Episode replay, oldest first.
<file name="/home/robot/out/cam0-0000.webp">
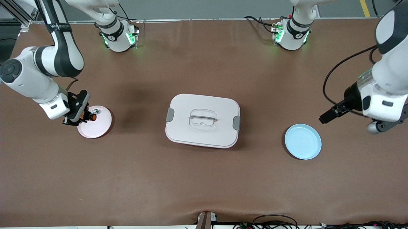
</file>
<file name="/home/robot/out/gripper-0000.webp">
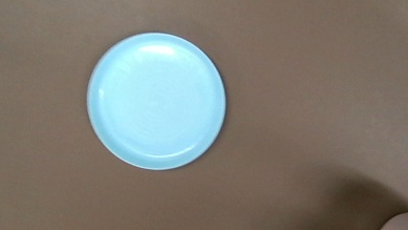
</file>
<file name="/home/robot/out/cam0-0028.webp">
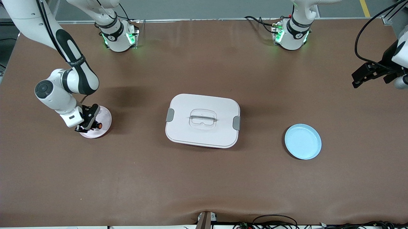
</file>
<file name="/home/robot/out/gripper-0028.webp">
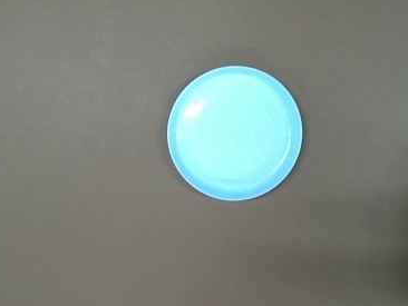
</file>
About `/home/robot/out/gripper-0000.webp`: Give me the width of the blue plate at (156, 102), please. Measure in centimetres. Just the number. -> 19.0
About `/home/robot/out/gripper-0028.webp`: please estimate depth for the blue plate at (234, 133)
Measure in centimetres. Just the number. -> 60.9
